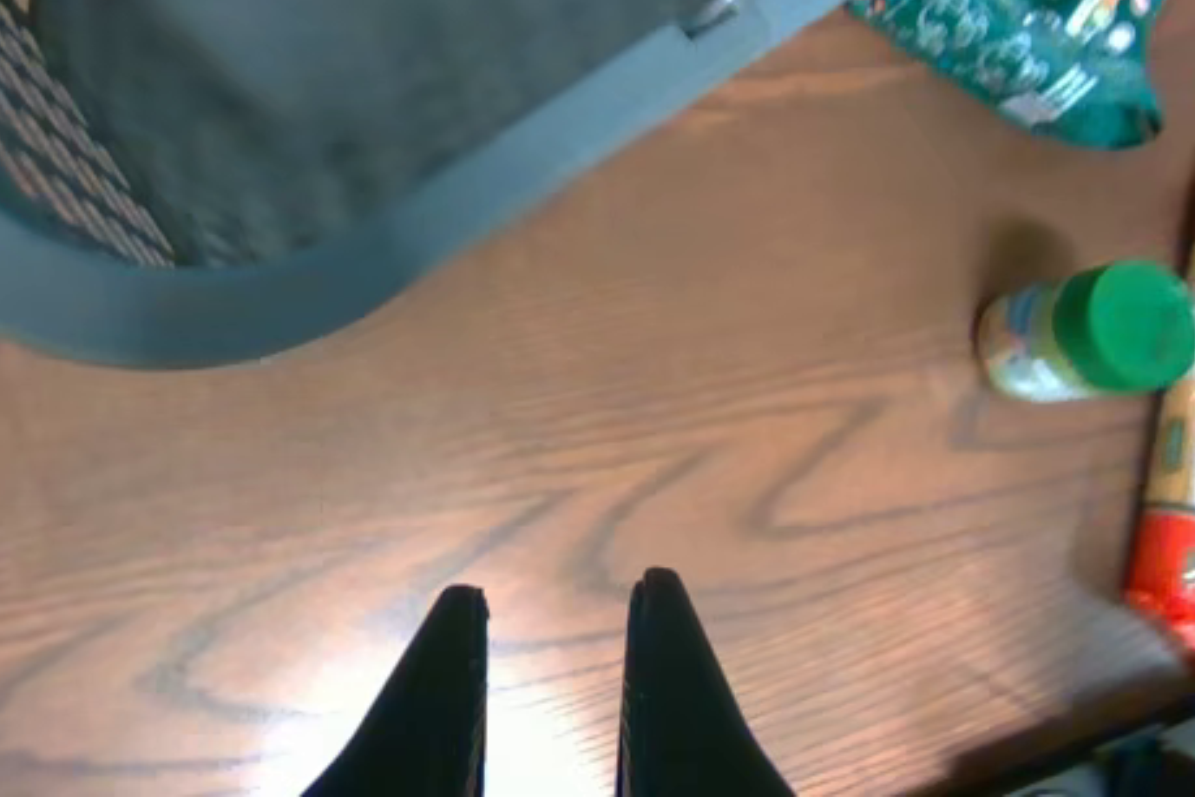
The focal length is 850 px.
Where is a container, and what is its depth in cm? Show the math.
Pixel: (1081, 339)
Endpoints: (1080, 274), (1093, 398)
Size in the image = √((1093 − 1080)² + (398 − 274)²) = 125 px
Actual size ≈ 6.6 cm
Depth = focal length × actual size ÷ size in the image = 850 × 6.6 ÷ 125 = 44.9 cm
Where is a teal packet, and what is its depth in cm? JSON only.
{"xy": [1024, 3], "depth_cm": 46.2}
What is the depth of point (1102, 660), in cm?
47.3
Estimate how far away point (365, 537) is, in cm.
41.7
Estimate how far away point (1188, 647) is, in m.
0.48
